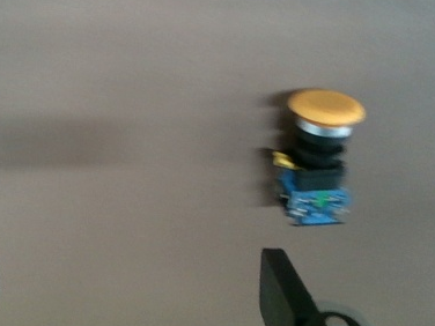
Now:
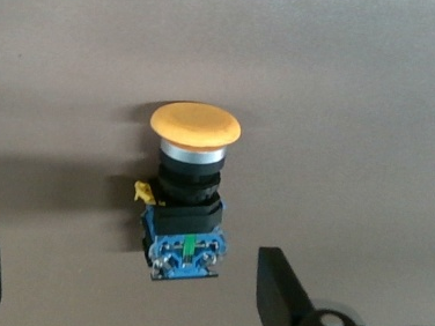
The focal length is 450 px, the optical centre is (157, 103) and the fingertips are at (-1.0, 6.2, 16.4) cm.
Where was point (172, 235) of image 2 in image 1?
[306, 191]
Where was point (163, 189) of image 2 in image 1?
[300, 156]
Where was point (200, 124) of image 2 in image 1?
[331, 107]
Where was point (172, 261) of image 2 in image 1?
[307, 211]
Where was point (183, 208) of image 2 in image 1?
[315, 171]
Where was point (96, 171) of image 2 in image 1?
[241, 144]
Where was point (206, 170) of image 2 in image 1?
[335, 142]
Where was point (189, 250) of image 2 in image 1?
[320, 203]
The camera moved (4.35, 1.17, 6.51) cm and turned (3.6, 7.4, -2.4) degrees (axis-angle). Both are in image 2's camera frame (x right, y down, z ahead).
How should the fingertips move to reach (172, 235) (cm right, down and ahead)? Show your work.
Same point in image 1: (306, 191)
Lens distortion: small
Corrected for the turn = (306, 191) rotated by (-3.6, -7.4, 2.4) degrees = (241, 222)
Parallax in x = 241 - 172 = 69 px
Pixels from centre = 241 - 157 = 84 px
Depth = (focal length * move right - pixels from centre * move ahead) / parallax = (450 * 4.35 - 84 * 6.51) / 69 = (1957.5 - 546.84) / 69 = 1410.66 / 69 = 20.4 cm
Right of the camera = (x - centre x) * depth / focal length = (172 - 157) * 20.4 / 450 = 0.7 cm
Down from the camera = (y - centre y) * depth / focal length = (235 - 103) * 20.4 / 450 = 6.0 cm
From the fingertips = (right, down, depth) - fingertips = (0.7, 6.0, 20.4) - (-1.0, 6.2, 16.4) = (1.7, -0.2, 4.0) cm
Between the fingers? no
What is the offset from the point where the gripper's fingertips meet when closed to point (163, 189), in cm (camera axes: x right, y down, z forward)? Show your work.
Same point in image 1: (300, 156)
Lens distortion: small
Corrected for the turn = (300, 156) rotated by (-3.6, -7.4, 2.4) degrees = (236, 187)
Parallax in x = 236 - 163 = 73 px
Pixels from centre = 236 - 157 = 79 px
Depth = (focal length * move right - pixels from centre * move ahead) / parallax = (450 * 4.35 - 79 * 6.51) / 73 = (1957.5 - 514.29) / 73 = 1443.21 / 73 = 19.8 cm
Right of the camera = (x - centre x) * depth / focal length = (163 - 157) * 19.8 / 450 = 0.3 cm
Down from the camera = (y - centre y) * depth / focal length = (189 - 103) * 19.8 / 450 = 3.8 cm
From the fingertips = (right, down, depth) - fingertips = (0.3, 3.8, 19.8) - (-1.0, 6.2, 16.4) = (1.3, -2.4, 3.4) cm
Between the fingers? no
